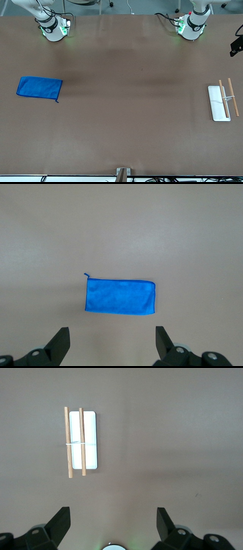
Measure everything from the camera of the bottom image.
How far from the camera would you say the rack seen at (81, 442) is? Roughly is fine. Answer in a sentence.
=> In this image, the depth of the rack seen at (81, 442) is roughly 52 cm.
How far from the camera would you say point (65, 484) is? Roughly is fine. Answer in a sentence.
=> In this image, the depth of point (65, 484) is roughly 66 cm.
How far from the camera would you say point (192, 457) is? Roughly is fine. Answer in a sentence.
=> In this image, the depth of point (192, 457) is roughly 63 cm.
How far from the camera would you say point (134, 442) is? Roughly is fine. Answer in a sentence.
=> In this image, the depth of point (134, 442) is roughly 62 cm.
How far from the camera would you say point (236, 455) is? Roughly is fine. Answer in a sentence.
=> In this image, the depth of point (236, 455) is roughly 63 cm.
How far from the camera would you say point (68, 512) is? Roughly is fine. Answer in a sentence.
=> In this image, the depth of point (68, 512) is roughly 15 cm.
